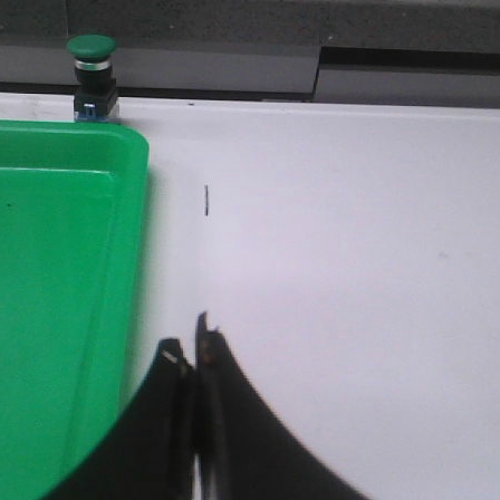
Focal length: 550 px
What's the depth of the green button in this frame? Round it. Approximately 0.42 m.
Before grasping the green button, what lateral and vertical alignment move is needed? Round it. 0.08 m left and 0.05 m up.
